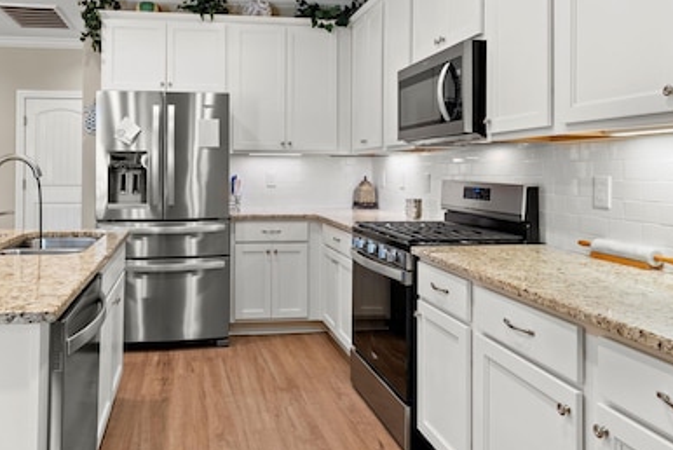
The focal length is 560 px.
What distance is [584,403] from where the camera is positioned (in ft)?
4.87

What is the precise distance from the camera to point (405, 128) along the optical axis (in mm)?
3041

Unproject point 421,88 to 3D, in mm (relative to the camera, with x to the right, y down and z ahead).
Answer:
(416, -696, 2838)

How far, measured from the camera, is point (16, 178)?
207 inches

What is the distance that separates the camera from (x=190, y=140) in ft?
11.8

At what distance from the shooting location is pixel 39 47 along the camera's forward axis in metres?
5.25

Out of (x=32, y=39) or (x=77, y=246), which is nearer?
(x=77, y=246)

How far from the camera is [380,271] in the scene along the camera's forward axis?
2630 millimetres

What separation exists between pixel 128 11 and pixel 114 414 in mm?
2724

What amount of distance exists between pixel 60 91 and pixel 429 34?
13.5 feet

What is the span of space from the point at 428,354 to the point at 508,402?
526mm

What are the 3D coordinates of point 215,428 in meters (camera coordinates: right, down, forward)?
(-0.57, 0.94, 2.62)

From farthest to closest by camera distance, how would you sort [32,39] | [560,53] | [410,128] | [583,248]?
[32,39], [410,128], [583,248], [560,53]

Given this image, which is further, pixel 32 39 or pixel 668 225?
pixel 32 39

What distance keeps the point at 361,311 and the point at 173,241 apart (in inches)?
55.4

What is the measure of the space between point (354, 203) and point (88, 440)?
314 centimetres

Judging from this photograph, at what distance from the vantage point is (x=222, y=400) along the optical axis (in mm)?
2936

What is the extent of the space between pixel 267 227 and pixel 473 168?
60.1 inches

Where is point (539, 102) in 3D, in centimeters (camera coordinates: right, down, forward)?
(71, -44, 205)

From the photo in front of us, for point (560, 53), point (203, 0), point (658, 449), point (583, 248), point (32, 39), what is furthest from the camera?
point (32, 39)

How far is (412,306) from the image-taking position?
239cm

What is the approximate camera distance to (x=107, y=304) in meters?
2.13

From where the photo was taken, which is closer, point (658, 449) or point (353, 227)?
point (658, 449)
